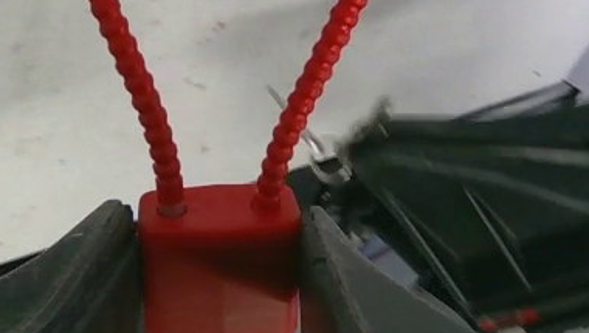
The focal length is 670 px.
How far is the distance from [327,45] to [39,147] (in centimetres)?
15.0

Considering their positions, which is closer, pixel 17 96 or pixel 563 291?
pixel 17 96

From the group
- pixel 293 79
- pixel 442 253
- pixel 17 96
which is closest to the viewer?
pixel 17 96

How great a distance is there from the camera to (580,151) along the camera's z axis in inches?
8.80

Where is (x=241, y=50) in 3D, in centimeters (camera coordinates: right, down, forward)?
(-2.3, -4.9, 27.8)

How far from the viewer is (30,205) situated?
0.835 ft

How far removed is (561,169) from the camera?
218 mm

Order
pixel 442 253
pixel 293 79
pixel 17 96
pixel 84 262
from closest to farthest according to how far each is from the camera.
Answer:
pixel 84 262, pixel 17 96, pixel 442 253, pixel 293 79

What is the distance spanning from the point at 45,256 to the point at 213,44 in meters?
0.17

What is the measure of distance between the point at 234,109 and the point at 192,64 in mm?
47

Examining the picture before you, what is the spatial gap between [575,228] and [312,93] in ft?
0.43

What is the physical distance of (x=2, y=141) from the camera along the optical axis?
0.22 metres

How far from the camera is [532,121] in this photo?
22.6 cm

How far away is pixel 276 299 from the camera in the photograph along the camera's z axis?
5.59 inches

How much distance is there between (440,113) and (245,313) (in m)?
0.38

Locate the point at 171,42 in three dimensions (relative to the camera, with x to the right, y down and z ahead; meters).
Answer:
(-0.046, -0.046, 0.246)

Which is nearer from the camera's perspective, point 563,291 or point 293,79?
point 563,291

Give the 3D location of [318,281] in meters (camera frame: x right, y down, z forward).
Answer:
(0.003, 0.017, 0.103)

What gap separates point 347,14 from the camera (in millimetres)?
123

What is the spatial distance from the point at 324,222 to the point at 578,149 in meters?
0.13

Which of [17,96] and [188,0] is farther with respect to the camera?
[188,0]

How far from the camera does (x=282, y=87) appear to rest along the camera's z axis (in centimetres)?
32.3

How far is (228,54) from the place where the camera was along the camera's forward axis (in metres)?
0.28
